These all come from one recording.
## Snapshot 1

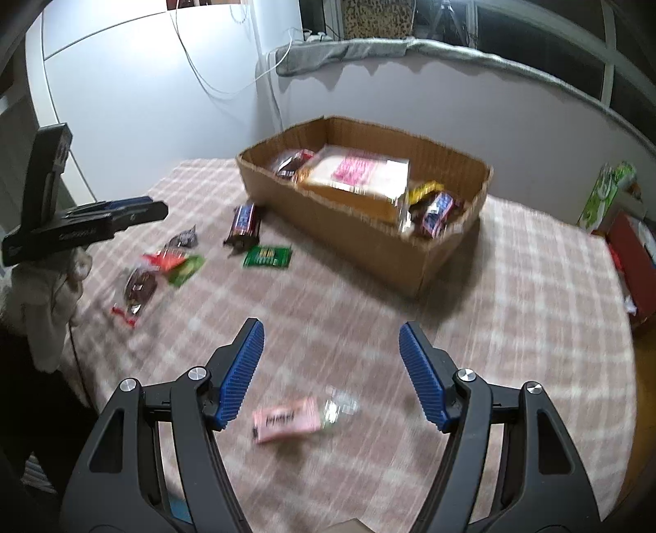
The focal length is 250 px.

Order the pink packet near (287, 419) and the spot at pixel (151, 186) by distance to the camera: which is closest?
Of the spot at pixel (151, 186) and the pink packet near (287, 419), the one nearer the lens is the pink packet near (287, 419).
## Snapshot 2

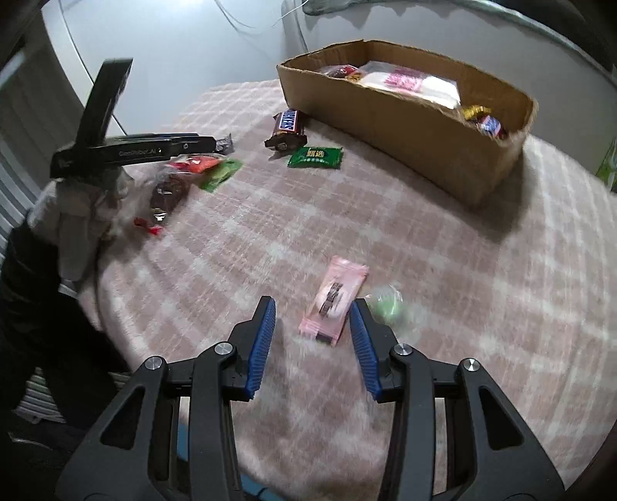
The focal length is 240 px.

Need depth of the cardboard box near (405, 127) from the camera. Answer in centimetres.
The estimated depth of the cardboard box near (405, 127) from the camera is 14.8 cm.
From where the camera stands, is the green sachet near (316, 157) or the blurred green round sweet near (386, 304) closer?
Between the green sachet near (316, 157) and the blurred green round sweet near (386, 304), the one that comes first in depth is the blurred green round sweet.
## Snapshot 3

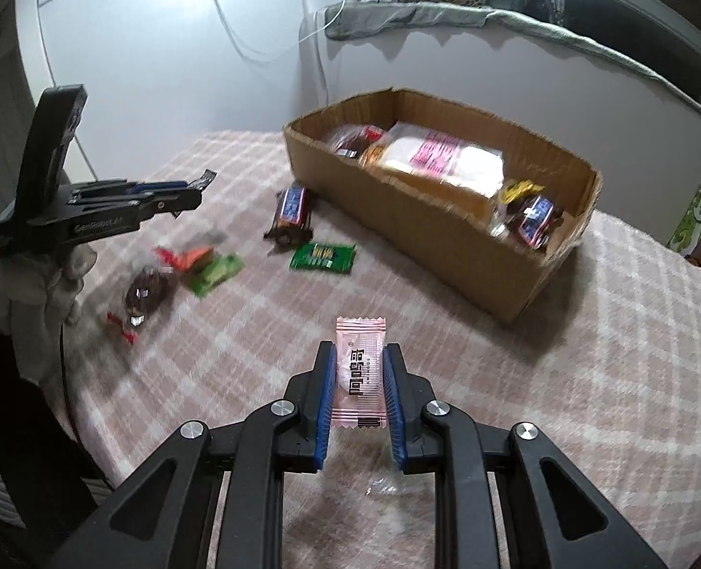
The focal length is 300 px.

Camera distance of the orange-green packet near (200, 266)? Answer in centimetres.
The photo places the orange-green packet near (200, 266) at a depth of 22.3 cm.
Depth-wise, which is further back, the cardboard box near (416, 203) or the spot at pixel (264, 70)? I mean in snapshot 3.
Ranking the cardboard box near (416, 203) and the spot at pixel (264, 70) by depth, the farther comes out as the spot at pixel (264, 70).
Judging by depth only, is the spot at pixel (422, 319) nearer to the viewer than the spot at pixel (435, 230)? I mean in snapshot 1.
yes
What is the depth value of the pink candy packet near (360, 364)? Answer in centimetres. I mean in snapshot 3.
Looking through the camera, the pink candy packet near (360, 364) is about 11.3 cm away.
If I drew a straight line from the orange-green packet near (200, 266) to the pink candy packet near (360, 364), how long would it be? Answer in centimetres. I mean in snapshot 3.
Measured in 3D, the distance from the orange-green packet near (200, 266) to the pink candy packet near (360, 364) is 17.5 cm.
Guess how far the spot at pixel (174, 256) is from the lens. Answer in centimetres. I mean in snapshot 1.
Looking through the camera, the spot at pixel (174, 256) is about 23.2 cm away.
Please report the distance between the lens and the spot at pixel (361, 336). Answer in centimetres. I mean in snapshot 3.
The spot at pixel (361, 336) sits 12.2 cm from the camera.
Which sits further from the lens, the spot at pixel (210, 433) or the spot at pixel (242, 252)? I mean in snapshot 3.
Of the spot at pixel (242, 252) and the spot at pixel (210, 433), the one with the larger depth is the spot at pixel (242, 252).
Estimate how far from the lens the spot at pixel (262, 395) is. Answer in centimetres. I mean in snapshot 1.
In camera coordinates, the spot at pixel (262, 395) has a depth of 15.4 cm.
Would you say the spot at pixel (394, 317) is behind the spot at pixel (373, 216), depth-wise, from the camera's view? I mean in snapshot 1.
no
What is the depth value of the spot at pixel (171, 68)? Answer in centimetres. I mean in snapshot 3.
The camera sees the spot at pixel (171, 68) at a depth of 33.6 cm.
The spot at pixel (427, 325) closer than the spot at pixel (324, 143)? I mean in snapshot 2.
yes
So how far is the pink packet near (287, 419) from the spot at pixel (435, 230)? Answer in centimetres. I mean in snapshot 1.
A string stretched from the pink packet near (287, 419) to the spot at pixel (435, 230) would measure 19.8 cm.
